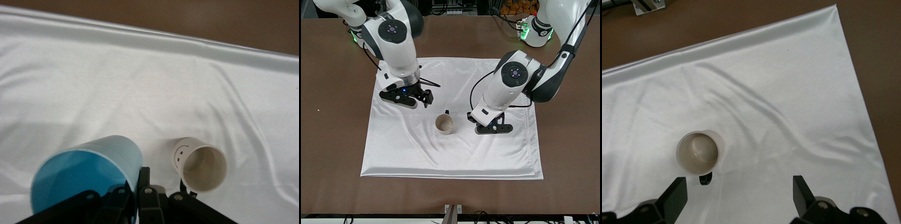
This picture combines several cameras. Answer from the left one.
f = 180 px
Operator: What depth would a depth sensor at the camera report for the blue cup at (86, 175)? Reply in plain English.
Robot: Close to 0.179 m.
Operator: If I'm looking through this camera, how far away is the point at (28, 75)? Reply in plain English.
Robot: It's 0.355 m away.
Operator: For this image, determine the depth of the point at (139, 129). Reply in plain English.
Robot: Roughly 0.398 m.
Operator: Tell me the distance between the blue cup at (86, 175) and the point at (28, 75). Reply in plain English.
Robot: approx 0.286 m
